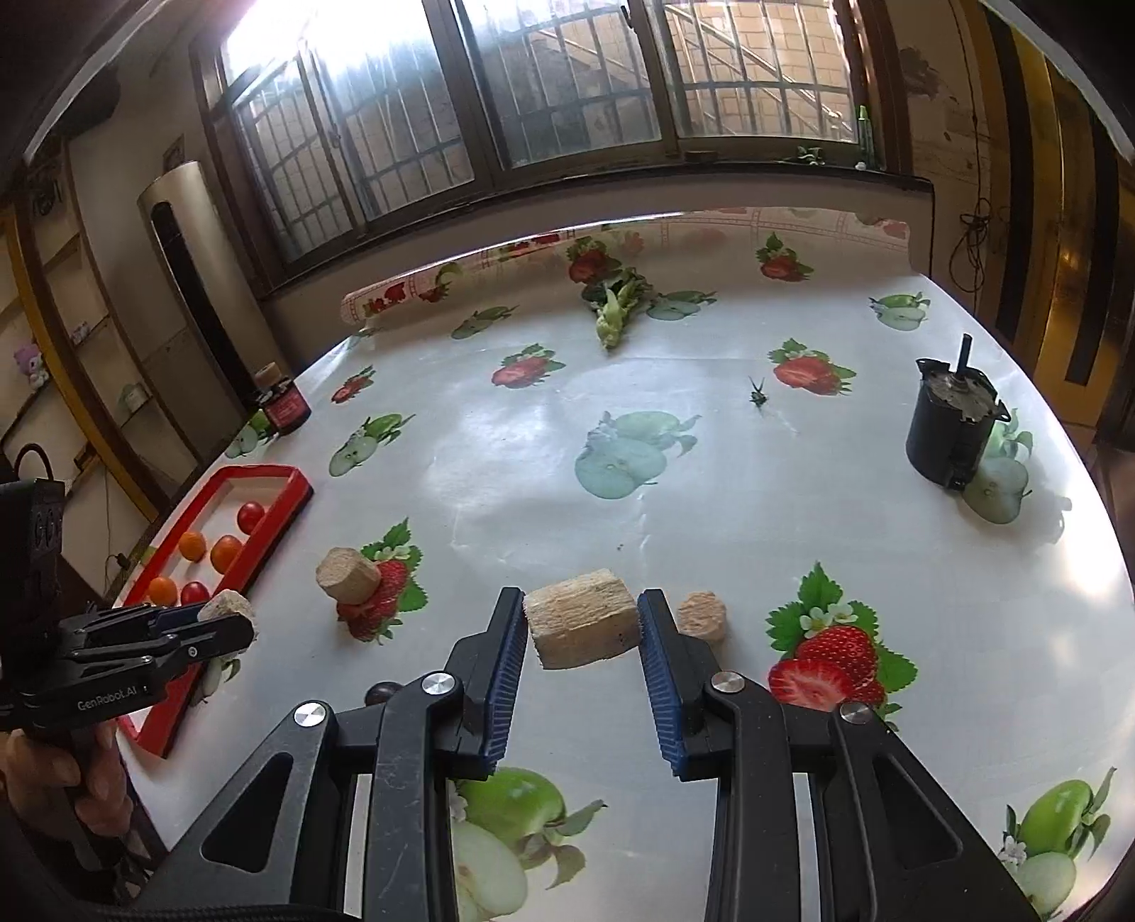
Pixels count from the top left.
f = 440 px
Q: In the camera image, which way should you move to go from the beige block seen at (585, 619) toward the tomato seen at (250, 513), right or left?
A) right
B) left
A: B
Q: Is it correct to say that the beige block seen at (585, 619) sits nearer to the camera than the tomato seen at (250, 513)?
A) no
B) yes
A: B
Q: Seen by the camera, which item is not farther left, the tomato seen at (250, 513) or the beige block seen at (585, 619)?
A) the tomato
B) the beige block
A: B
